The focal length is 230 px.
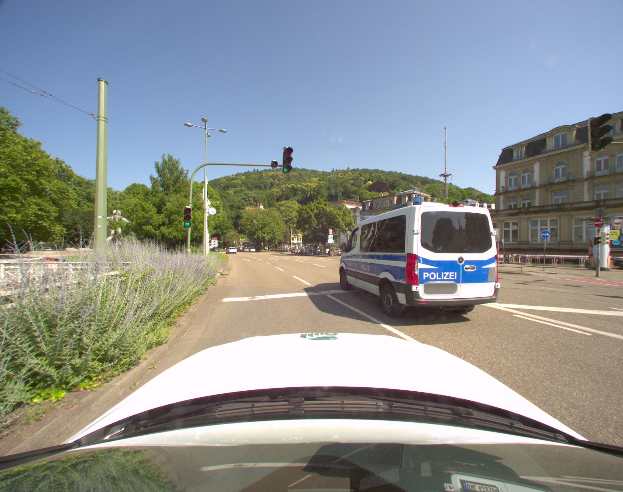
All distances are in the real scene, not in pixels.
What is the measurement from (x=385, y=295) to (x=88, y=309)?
191 inches

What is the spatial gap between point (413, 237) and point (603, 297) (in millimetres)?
8777

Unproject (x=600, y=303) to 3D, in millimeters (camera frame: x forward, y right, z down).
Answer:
(6746, 8231, 1682)

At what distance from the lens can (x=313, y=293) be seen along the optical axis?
25.4 ft

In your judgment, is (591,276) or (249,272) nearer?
(249,272)

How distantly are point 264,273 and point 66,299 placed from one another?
35.6ft

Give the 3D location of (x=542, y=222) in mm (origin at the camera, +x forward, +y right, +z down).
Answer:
(33740, 32778, -3131)

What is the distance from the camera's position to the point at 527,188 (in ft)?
115

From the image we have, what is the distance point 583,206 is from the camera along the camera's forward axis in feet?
87.6

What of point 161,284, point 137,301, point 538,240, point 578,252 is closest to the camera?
point 137,301

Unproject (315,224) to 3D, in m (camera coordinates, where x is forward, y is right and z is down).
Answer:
(39.70, -0.03, -3.47)

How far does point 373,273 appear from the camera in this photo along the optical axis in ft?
18.9

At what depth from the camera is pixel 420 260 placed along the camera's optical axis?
4176mm

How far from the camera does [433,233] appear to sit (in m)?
4.94

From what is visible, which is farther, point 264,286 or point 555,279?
point 555,279

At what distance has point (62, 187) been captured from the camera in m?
40.0

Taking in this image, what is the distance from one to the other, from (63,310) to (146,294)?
963 millimetres

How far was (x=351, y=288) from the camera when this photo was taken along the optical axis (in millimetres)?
7954

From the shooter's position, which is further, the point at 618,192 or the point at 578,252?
the point at 618,192

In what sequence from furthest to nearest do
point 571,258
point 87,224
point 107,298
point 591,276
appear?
1. point 87,224
2. point 571,258
3. point 591,276
4. point 107,298

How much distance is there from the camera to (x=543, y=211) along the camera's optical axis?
95.2ft

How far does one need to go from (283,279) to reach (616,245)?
29.0 m

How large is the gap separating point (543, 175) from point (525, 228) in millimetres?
10358
